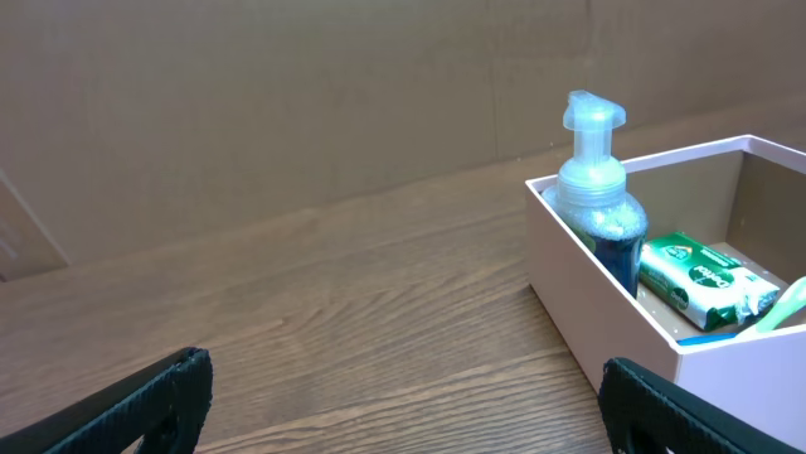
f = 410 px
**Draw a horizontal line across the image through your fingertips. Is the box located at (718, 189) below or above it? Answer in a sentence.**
The box located at (718, 189) appears above the fingertips in the image.

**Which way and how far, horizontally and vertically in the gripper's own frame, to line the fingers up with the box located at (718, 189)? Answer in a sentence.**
It's 26.4 centimetres to the right and 4.8 centimetres down in the gripper's frame.

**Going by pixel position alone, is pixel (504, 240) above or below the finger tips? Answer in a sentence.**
Pixel (504, 240) appears above the finger tips in the shot.

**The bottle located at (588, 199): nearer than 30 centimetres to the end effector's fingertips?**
yes

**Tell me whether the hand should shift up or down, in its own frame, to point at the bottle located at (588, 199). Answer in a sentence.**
It's down.

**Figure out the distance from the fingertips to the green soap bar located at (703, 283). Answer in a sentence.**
It measures 29.6 centimetres.

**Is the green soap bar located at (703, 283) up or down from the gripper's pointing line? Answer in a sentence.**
The gripper should go down.

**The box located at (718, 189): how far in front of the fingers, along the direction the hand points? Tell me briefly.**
Roughly 24.9 centimetres ahead of the tips.

